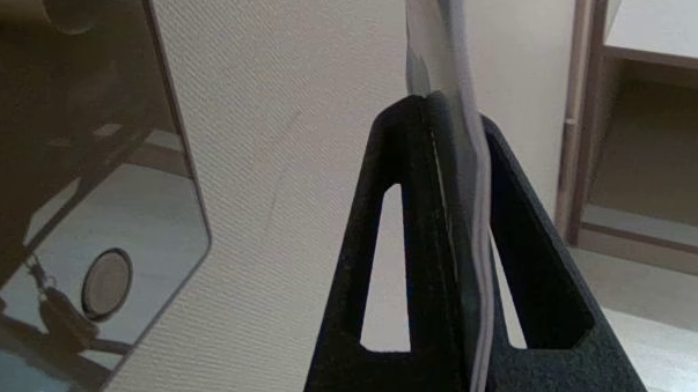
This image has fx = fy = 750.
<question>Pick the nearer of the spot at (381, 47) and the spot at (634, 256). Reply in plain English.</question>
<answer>the spot at (381, 47)</answer>
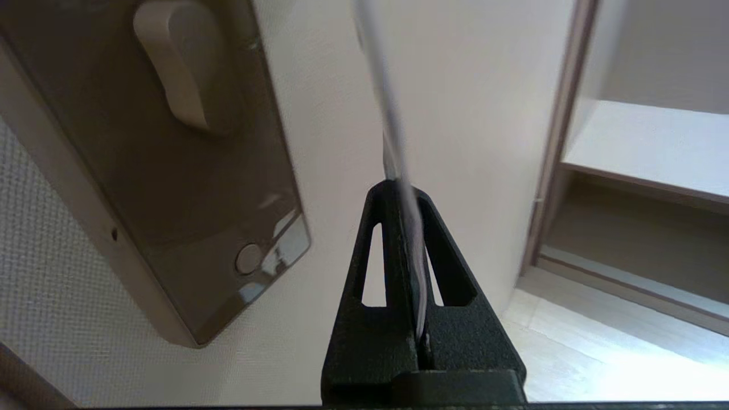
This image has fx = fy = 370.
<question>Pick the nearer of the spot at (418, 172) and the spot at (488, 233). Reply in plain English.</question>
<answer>the spot at (418, 172)</answer>
